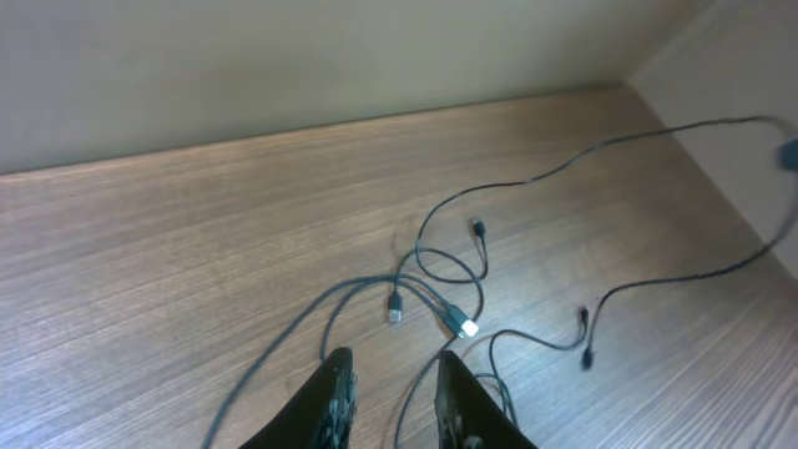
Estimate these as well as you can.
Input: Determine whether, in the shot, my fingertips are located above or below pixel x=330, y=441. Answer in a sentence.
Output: In the shot, the fingertips are above pixel x=330, y=441.
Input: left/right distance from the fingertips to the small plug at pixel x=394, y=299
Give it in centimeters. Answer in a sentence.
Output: The lateral move that lines the hand up with the small plug at pixel x=394, y=299 is 0.6 centimeters to the left.
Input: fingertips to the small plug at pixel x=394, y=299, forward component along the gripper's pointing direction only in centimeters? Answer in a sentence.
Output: Along where the gripper points, the separation between its tips and the small plug at pixel x=394, y=299 is 30.4 centimeters.
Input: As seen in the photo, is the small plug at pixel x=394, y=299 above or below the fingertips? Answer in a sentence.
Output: In the photo, the small plug at pixel x=394, y=299 is above the fingertips.
